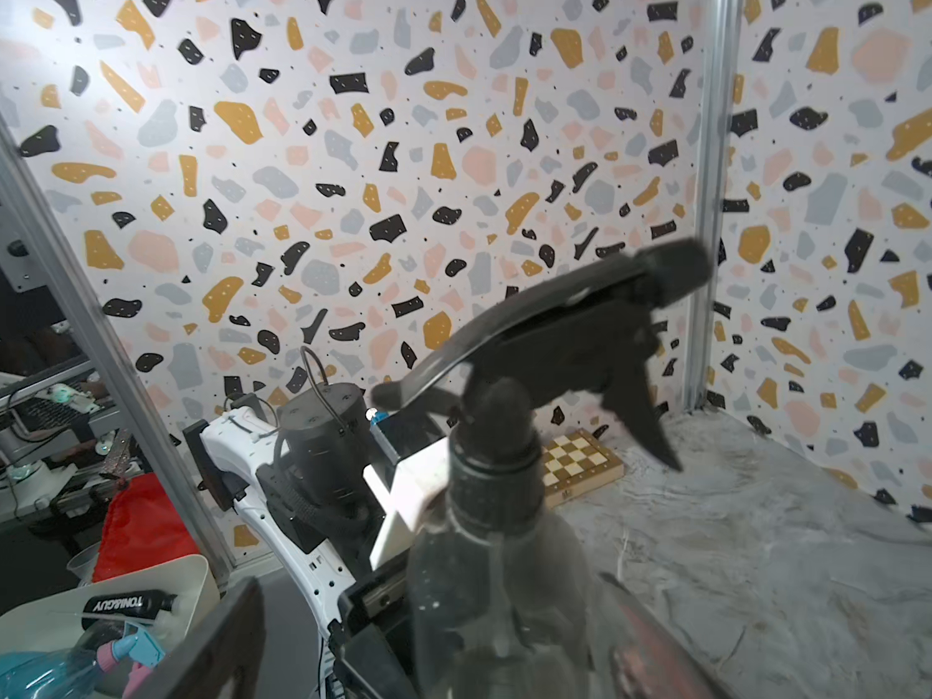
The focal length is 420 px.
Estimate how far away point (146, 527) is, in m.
0.748
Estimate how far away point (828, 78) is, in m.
0.568
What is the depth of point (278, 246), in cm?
63.2
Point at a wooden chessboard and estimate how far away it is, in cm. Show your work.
Position in the image: (582, 465)
Edges: (565, 435), (588, 491)
Apparent size = sqrt((588 - 565)^2 + (491 - 435)^2) = 61 px
True size: about 11.5 cm
Depth = focal length * true size / apparent size = 420 * 11.5 / 61 = 79.2 cm
